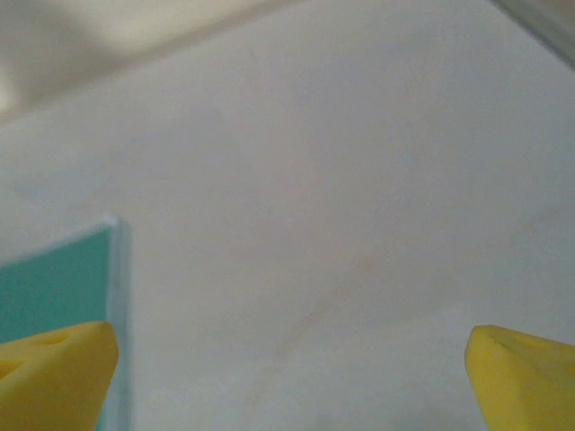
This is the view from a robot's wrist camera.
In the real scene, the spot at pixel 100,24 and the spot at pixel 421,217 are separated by 462 mm, point to point.
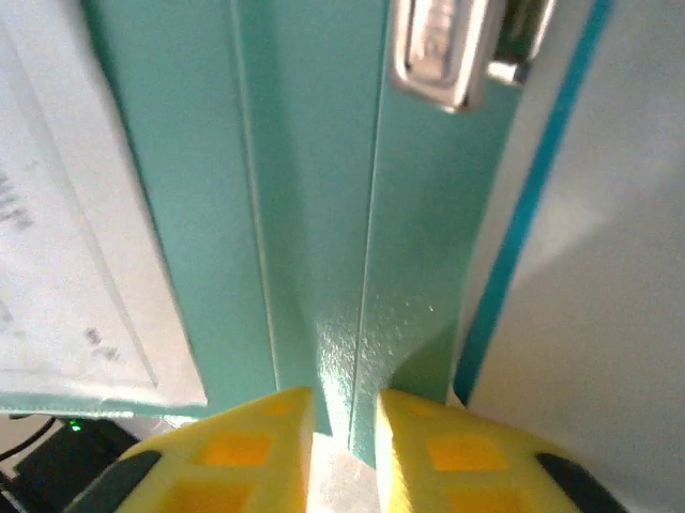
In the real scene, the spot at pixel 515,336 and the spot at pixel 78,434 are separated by 428 mm, point to point.
